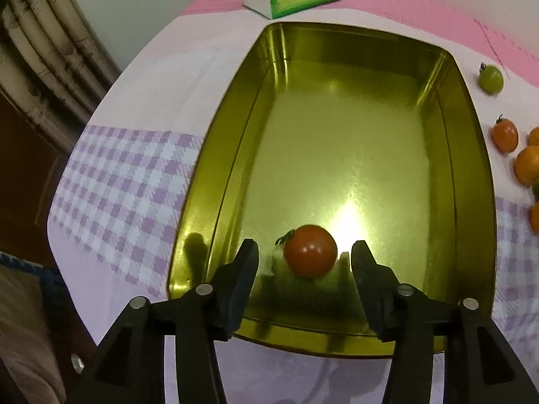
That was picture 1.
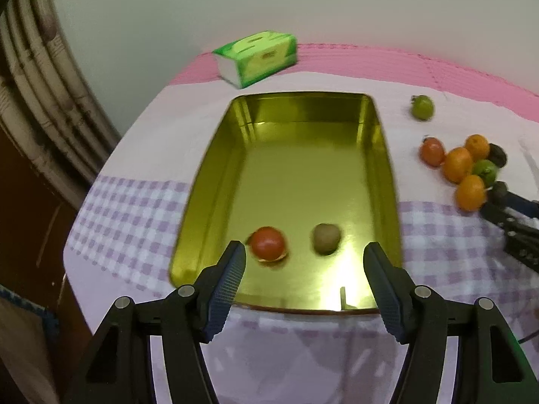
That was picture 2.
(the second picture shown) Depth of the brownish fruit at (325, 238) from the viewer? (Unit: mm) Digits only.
187
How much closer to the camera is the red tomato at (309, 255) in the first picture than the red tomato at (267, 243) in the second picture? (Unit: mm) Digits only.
60
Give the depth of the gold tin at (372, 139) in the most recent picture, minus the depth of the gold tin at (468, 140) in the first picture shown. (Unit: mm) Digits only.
116
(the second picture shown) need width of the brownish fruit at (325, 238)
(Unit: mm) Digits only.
25
